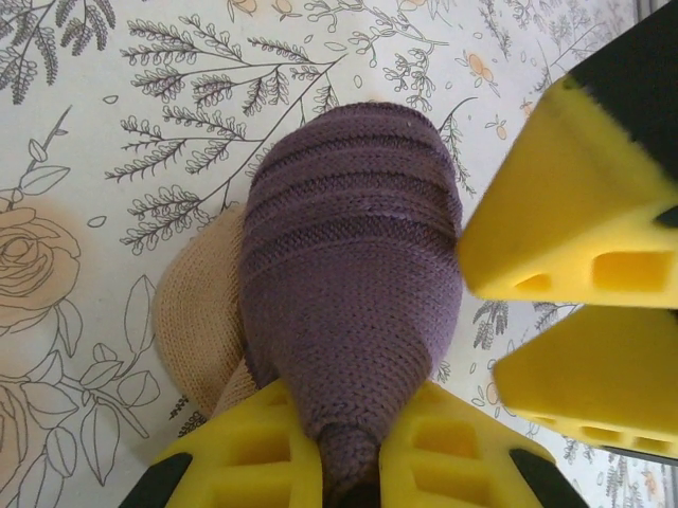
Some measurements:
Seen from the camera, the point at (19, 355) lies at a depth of 93 millimeters.
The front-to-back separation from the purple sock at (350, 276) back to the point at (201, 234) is 42 millimeters.
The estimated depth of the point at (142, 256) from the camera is 112 millimeters.
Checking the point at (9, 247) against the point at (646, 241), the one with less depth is the point at (646, 241).
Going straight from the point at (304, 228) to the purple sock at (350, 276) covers 15 millimeters.
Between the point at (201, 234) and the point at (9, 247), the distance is 46 millimeters.
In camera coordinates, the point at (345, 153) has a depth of 89 millimeters.
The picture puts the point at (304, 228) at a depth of 87 millimeters.
